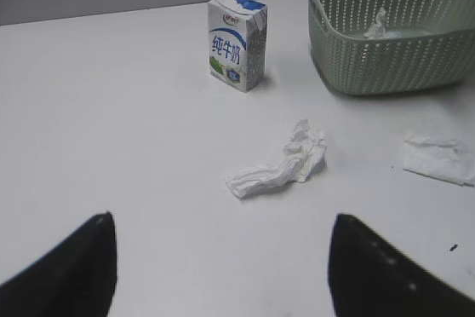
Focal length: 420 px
Which ways, and how much each, should the gripper shift so its fingertips land on the milk carton @ [237, 18], in inches? Reply in plain English.
Travel 0.9 inches right, 1.1 inches up and 14.7 inches forward.

What's the distance from the claw tips to the paper @ [306, 146], in inches? Reply in plain English.
12.9 inches, roughly.

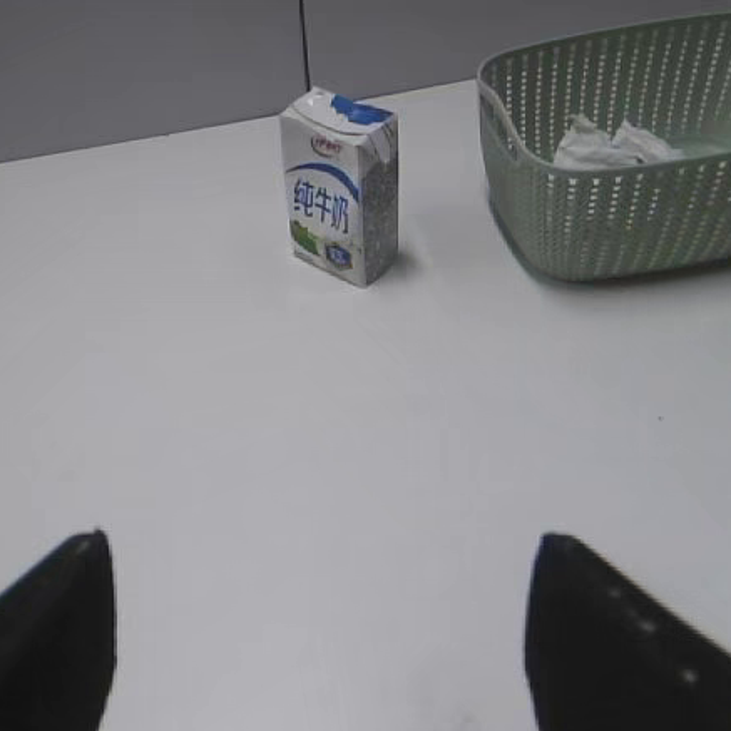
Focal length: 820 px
Which ways, and how much each, should the gripper shift so its fingertips land on the milk carton @ [338, 143], in inches? Reply in plain English.
Travel 0.7 inches right, 1.2 inches up and 14.8 inches forward.

